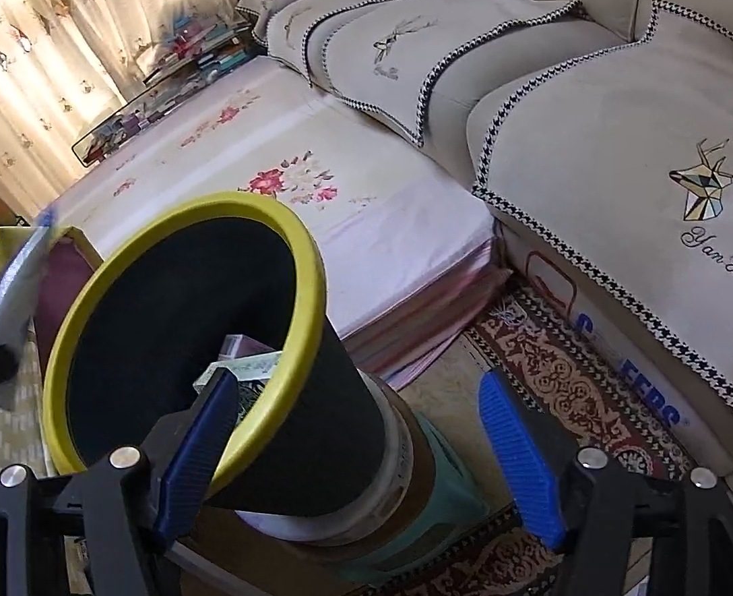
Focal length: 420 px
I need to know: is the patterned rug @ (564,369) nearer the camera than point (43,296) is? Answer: no
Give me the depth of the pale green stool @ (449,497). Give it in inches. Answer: about 19.9 inches
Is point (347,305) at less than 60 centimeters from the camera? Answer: no
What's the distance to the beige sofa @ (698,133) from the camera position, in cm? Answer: about 41.2 centimeters
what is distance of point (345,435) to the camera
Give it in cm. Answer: about 30.5 centimeters
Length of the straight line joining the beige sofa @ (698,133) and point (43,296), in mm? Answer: about 988 millimeters
